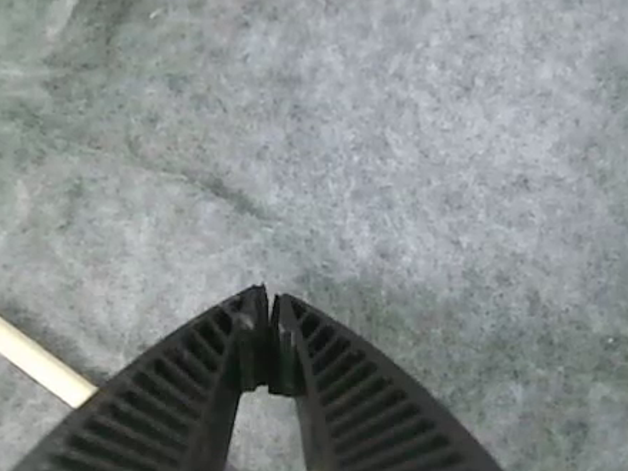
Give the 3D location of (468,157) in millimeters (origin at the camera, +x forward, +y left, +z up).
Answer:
(148, -36, 18)

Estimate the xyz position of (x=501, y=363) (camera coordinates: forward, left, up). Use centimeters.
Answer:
(14.1, -4.1, -2.8)

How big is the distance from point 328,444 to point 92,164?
90 mm

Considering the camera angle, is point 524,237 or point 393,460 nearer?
point 393,460

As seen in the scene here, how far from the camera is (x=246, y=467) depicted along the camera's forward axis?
5.45 inches

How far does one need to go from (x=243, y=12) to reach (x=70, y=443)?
10.6 centimetres

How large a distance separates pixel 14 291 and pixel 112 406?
0.205 ft

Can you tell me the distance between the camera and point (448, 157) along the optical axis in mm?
148

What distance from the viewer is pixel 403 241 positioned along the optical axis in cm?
14.5

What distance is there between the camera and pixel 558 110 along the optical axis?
149mm

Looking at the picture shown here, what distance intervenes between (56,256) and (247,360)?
2.22 inches

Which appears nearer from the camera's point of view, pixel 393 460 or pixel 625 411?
pixel 393 460

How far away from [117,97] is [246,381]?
76 millimetres

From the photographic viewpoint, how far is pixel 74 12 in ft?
0.506

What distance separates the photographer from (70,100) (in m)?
0.151

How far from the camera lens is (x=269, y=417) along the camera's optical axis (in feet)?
0.458

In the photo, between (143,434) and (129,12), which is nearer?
(143,434)

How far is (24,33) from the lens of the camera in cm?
15.3

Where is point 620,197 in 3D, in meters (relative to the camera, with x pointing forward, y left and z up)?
(0.146, -0.070, 0.009)

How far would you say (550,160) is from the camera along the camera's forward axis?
0.485 feet

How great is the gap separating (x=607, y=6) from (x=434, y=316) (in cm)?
8.6
